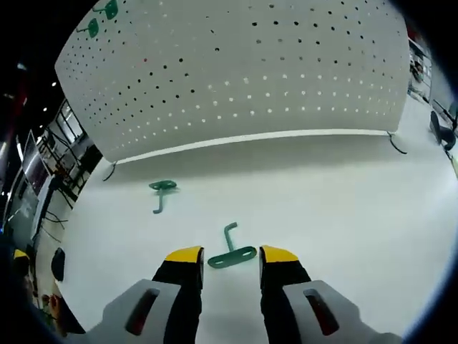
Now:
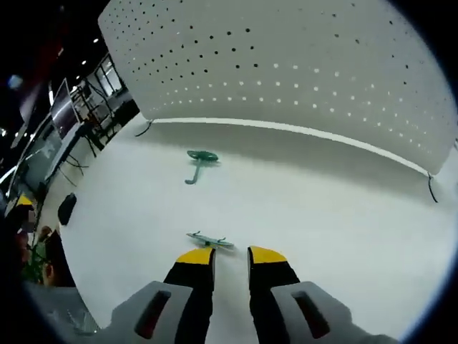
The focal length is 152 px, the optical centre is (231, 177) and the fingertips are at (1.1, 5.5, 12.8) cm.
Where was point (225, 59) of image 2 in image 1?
[180, 86]
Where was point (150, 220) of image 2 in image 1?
[132, 253]
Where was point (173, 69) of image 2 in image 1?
[132, 105]
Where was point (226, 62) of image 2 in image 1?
[181, 89]
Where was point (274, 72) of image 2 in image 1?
[226, 89]
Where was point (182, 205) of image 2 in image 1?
[155, 233]
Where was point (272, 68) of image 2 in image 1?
[225, 85]
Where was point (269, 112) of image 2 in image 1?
[227, 127]
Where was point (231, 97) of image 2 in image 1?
[190, 122]
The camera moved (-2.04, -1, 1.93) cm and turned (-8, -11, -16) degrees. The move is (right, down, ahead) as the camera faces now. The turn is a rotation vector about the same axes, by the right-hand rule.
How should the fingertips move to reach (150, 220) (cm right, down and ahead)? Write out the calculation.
In image 1: (132, 253)
Lens distortion: too large to triangulate
Depth ≈ 16.8 cm
Right of the camera ≈ -10.3 cm
Down from the camera ≈ 5.5 cm
Offset = (right, down, depth) - fingertips = (-10.3, 5.5, 16.8) - (1.1, 5.5, 12.8) = (-11.4, 0.0, 4.0) cm
Is that point where the fingertips would close? no
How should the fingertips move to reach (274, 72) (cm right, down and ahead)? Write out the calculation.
In image 1: (226, 89)
Lens distortion: too large to triangulate
Depth ≈ 15.2 cm
Right of the camera ≈ 5.4 cm
Down from the camera ≈ -13.2 cm
Offset = (right, down, depth) - fingertips = (5.4, -13.2, 15.2) - (1.1, 5.5, 12.8) = (4.3, -18.7, 2.4) cm
Is that point where the fingertips would close? no
